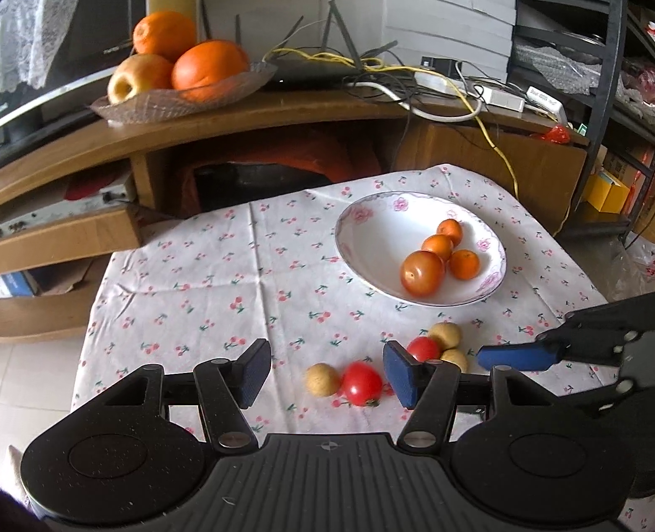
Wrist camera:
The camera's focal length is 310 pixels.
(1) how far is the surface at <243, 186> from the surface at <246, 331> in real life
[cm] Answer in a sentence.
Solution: The straight-line distance between the surface at <246, 331> and the surface at <243, 186> is 27.8 cm.
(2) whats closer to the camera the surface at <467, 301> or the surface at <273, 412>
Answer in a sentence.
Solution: Of the surface at <467, 301> and the surface at <273, 412>, the shallower in depth is the surface at <273, 412>.
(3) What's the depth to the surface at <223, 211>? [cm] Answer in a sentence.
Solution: From the lens, the surface at <223, 211> is about 39.4 cm away.
